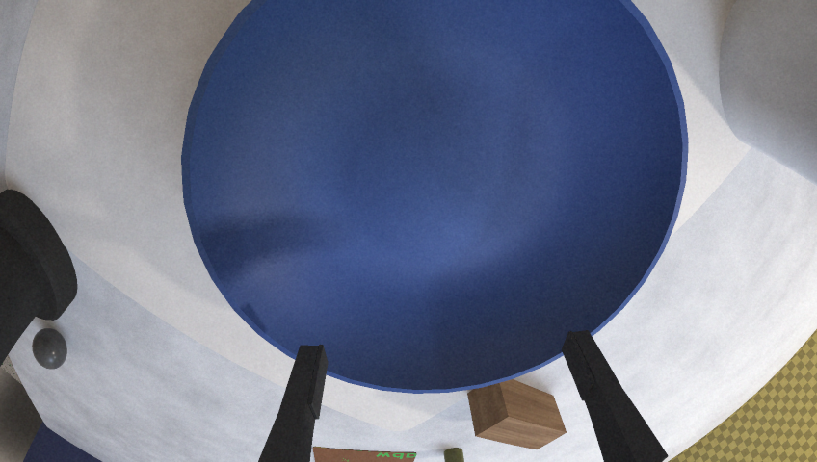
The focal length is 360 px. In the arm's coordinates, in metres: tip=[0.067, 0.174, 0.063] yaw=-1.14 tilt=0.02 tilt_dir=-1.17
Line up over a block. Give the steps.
Block: at (515, 415)
Where the gripper would land: (436, 273)
Offset right in the picture ≈ 0.047 m
Offset up in the picture ≈ -0.088 m
Picture right, in the arm's axes = (cos(yaw), sin(yaw)) = (cos(-1.14), sin(-1.14)) = (0.418, -0.909)
Picture up, in the arm's axes = (-sin(yaw), cos(yaw)) = (0.909, 0.418)
Move = offset right * picture right + offset up * picture up = 0.047 * (0.418, -0.909) + (-0.088) * (0.909, 0.418) = (-0.060, -0.080) m
Goal = tip + move = (0.067, 0.174) + (-0.060, -0.080) = (0.007, 0.094) m
Distance to move = sqrt((-0.060)^2 + (-0.080)^2) = 0.100 m
Already lined up (within 0.02 m)? 0.100 >= 0.02, so no
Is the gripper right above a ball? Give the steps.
Ball: at (49, 348)
Where the gripper would land: (436, 273)
Offset right in the picture ≈ -0.280 m
Offset up in the picture ≈ -0.057 m
Picture right, in the arm's axes = (cos(yaw), sin(yaw)) = (cos(-1.14), sin(-1.14)) = (0.418, -0.909)
Picture up, in the arm's axes = (-sin(yaw), cos(yaw)) = (0.909, 0.418)
Move = offset right * picture right + offset up * picture up = -0.280 * (0.418, -0.909) + (-0.057) * (0.909, 0.418) = (-0.169, 0.231) m
Goal = tip + move = (0.067, 0.174) + (-0.169, 0.231) = (-0.102, 0.405) m
Distance to move = sqrt((-0.169)^2 + 0.231^2) = 0.286 m
Lined up (within 0.02 m)? 0.286 >= 0.02, so no
